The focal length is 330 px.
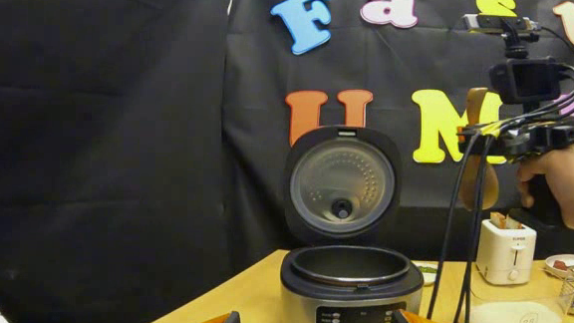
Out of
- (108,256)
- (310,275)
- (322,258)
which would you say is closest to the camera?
(310,275)

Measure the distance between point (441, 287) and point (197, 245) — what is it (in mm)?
822

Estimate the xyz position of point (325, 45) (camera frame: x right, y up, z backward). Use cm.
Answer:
(14.1, 53.0, -119.1)

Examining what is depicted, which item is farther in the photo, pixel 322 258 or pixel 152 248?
pixel 152 248

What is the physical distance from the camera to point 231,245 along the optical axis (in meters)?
1.200

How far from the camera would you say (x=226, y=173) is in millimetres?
1221

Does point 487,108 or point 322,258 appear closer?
point 322,258

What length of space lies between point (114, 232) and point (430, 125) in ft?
3.675

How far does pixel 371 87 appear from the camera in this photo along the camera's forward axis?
1.121 meters

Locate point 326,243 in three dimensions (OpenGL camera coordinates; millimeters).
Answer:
(71, -173, -567)

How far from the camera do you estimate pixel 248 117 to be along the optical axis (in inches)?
47.89

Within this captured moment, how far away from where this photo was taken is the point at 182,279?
3.318ft

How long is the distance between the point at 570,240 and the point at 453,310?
2.541 feet

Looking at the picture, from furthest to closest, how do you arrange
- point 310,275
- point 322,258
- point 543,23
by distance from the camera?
1. point 543,23
2. point 322,258
3. point 310,275

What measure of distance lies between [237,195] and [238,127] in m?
0.300

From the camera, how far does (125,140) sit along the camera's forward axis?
2.936 ft

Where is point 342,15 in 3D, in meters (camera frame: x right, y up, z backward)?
(0.209, 0.695, -1.185)

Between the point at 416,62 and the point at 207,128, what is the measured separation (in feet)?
2.737

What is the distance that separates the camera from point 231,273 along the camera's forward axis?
118.4cm

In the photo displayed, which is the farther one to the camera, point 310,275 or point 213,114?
point 213,114

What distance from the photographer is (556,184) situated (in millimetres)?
211

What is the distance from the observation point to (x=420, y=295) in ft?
1.263

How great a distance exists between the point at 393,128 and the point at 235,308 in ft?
2.772
